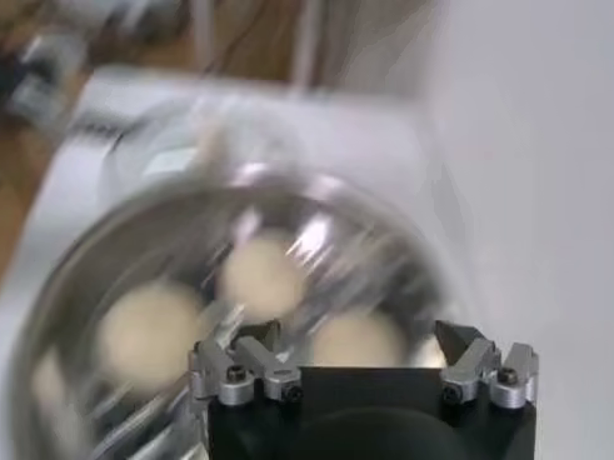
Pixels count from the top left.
How distant is the steamed baozi at column 263, row 274 from the steamer at column 71, row 294?
Options: 7.0 cm | 30.2 cm | 3.3 cm | 14.5 cm
=> 14.5 cm
Tell me how far into the scene the steamer at column 71, row 294 sits, measured from the camera.
Options: 31.0 cm | 64.0 cm
=> 31.0 cm
What's the distance between the spot at column 435, row 83 and the spot at column 245, row 276?
Options: 58.6 cm | 94.7 cm
=> 58.6 cm
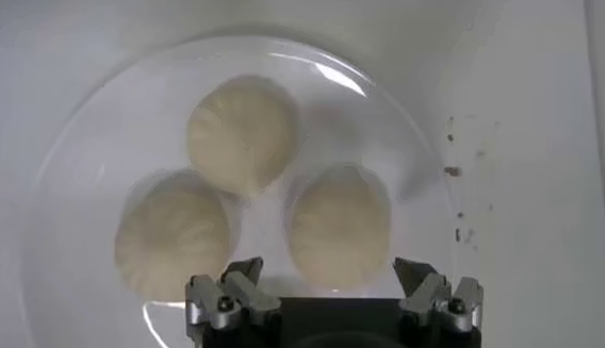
How distant is the baozi at column 339, row 225 from the spot at column 187, row 143?
Options: 4.7 cm | 2.9 cm | 12.6 cm | 7.7 cm
=> 12.6 cm
Tell me how far into the scene the spot at column 280, row 254 sits, measured from the camera.
Options: 27.5 cm | 50.4 cm
=> 27.5 cm
What's the distance between the spot at column 280, row 254 and the spot at column 529, row 200?
Options: 22.6 cm | 14.1 cm
=> 22.6 cm
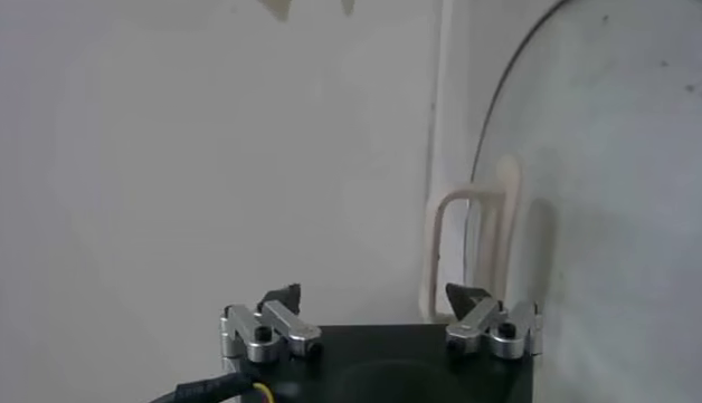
How distant is the spot at column 79, row 294 from the lid at column 619, row 163?
Options: 79.0 cm | 127.2 cm | 205.0 cm | 330.3 cm
=> 79.0 cm
Tell me how far into the scene the spot at column 568, row 77 sits, measured from the camera.
Options: 9.2 cm | 4.3 cm | 19.8 cm
=> 19.8 cm
What's the distance between the spot at column 443, row 140 and the spot at column 474, row 50?
Options: 26.0 cm | 45.8 cm | 14.8 cm
=> 14.8 cm
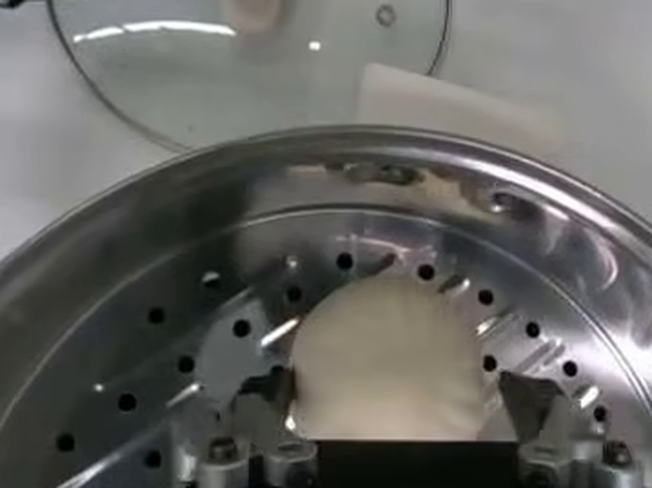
How distant is the spot at column 198, row 169 from the spot at column 33, row 403?
Options: 10.8 cm | 17.2 cm | 6.8 cm | 4.3 cm
=> 10.8 cm
Tell me how far into the scene the spot at column 222, row 204 sits, measured from the camera.
Options: 13.6 cm | 22.5 cm | 37.1 cm
=> 22.5 cm
What's the distance between the spot at column 108, row 2 and the spot at column 345, row 465?
Options: 38.0 cm | 10.8 cm | 25.0 cm | 16.4 cm
=> 38.0 cm
